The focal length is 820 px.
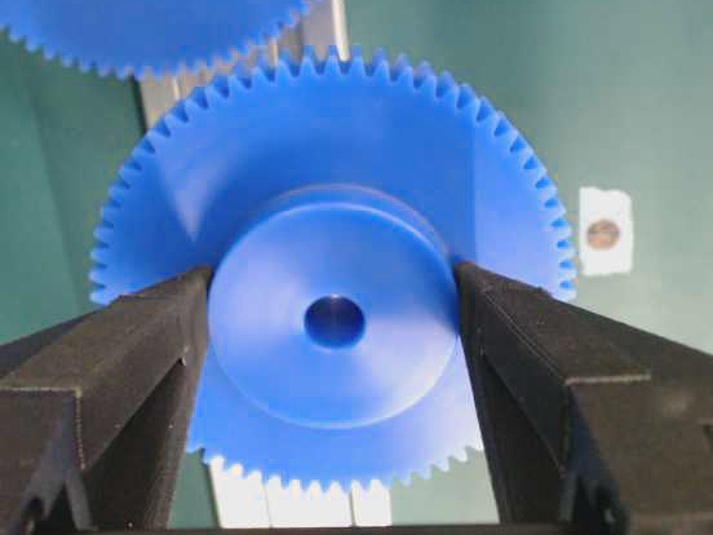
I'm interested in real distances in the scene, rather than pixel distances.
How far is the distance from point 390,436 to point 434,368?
25 millimetres

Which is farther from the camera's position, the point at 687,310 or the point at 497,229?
the point at 687,310

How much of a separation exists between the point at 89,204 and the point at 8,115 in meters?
0.039

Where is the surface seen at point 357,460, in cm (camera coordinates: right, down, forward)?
(0.0, 4.3, 18.3)

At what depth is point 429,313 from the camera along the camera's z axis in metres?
0.159

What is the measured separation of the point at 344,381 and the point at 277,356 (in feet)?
0.048

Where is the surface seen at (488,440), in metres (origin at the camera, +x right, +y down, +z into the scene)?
(0.023, 0.030, 0.142)

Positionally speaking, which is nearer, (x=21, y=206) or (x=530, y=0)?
(x=530, y=0)

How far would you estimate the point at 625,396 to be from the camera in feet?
0.307

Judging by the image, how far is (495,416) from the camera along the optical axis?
0.460 feet

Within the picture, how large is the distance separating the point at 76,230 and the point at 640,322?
204mm

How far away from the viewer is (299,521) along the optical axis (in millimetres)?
320

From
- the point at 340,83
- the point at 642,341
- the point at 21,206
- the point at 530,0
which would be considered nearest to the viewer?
the point at 642,341

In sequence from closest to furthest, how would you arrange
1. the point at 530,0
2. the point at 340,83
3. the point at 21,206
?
the point at 340,83 → the point at 530,0 → the point at 21,206

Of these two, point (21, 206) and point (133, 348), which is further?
point (21, 206)

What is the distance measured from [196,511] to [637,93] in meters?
0.230

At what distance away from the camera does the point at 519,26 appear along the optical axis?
25.7 centimetres

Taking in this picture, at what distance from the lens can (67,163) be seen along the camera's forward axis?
279 millimetres

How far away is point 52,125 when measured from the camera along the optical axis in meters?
0.274

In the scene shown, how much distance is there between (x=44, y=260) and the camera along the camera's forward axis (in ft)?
0.962

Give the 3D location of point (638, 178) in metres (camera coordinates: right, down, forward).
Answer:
(0.095, -0.030, 0.277)

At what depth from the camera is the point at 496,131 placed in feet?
0.521

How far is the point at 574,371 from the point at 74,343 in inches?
2.68
